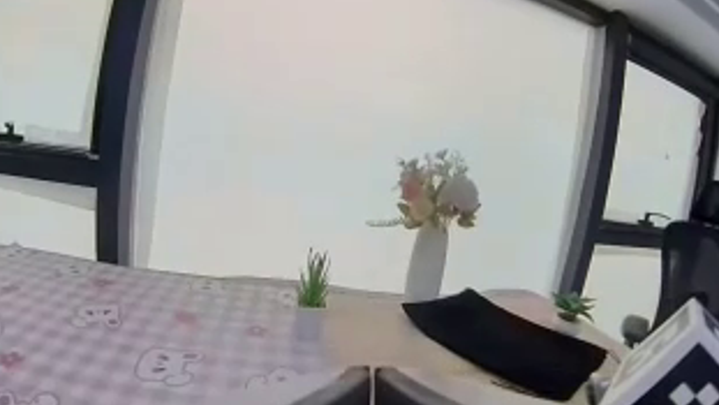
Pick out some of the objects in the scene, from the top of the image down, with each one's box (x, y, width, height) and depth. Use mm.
- white flower vase: [405, 222, 44, 79], 689 mm
- small green potted plant: [296, 250, 35, 88], 566 mm
- black cloth: [402, 289, 206, 111], 520 mm
- small green potted plant: [553, 292, 43, 44], 647 mm

